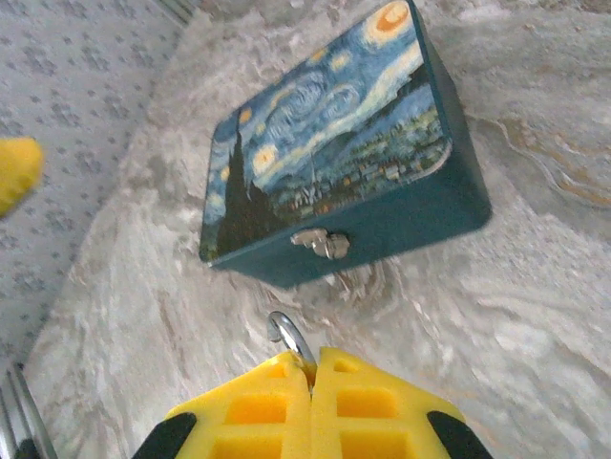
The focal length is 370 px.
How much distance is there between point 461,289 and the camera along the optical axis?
208 millimetres

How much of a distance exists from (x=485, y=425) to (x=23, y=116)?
747 millimetres

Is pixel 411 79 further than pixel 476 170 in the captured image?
No

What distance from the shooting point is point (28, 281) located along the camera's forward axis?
0.637 m

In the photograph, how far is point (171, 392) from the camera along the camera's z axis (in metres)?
0.337

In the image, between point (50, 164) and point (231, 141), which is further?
point (50, 164)

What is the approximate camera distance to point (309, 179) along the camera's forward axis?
0.683 ft

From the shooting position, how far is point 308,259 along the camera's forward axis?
240 mm

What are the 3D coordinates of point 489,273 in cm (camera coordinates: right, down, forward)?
(9.9, 2.4, 20.2)

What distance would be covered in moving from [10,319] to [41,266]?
0.099 meters

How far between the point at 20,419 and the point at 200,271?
0.406m

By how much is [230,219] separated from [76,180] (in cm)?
56.7

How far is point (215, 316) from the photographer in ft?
1.103

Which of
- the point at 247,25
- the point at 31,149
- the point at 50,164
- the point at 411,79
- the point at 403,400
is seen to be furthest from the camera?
the point at 50,164

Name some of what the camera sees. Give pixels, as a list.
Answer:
- thin pale-metal key (287, 333)

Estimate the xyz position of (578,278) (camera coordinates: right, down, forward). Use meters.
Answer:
(0.129, 0.023, 0.176)

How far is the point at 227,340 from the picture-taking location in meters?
0.314

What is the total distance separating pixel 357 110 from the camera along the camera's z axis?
204mm
